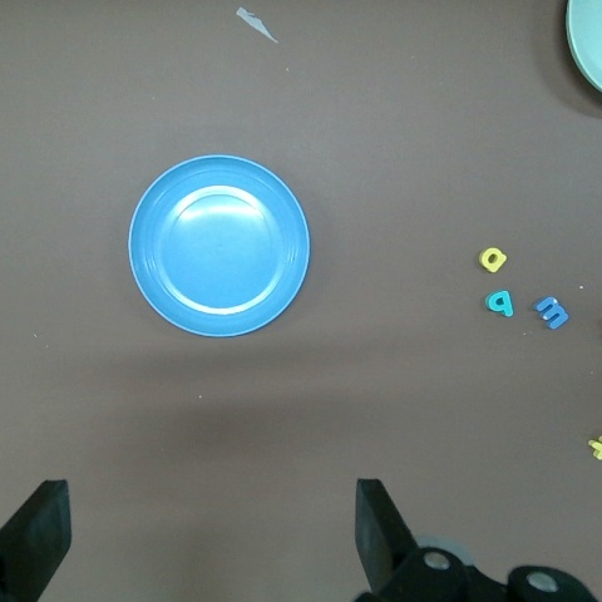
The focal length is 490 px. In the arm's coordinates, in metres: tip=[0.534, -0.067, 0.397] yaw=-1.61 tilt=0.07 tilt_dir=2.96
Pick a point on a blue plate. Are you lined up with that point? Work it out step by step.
Blue plate: at (220, 241)
Where the gripper would land: (239, 305)
Gap right in the picture ≈ -0.020 m
Gap up in the picture ≈ 0.073 m
Picture right, in the arm's axes = (cos(yaw), sin(yaw)) = (cos(-1.61), sin(-1.61)) = (-0.039, -0.999)
Picture up, in the arm's axes = (-sin(yaw), cos(yaw)) = (0.999, -0.039)
Move = gap right · picture right + gap up · picture up = -0.020 · (-0.039, -0.999) + 0.073 · (0.999, -0.039) = (0.074, 0.017) m
Goal = tip + move = (0.534, -0.067) + (0.074, 0.017) = (0.608, -0.050) m
Length of the move = √(0.074² + 0.017²) = 0.076 m
Lined up (within 0.02 m)? 0.076 ≥ 0.02, so no
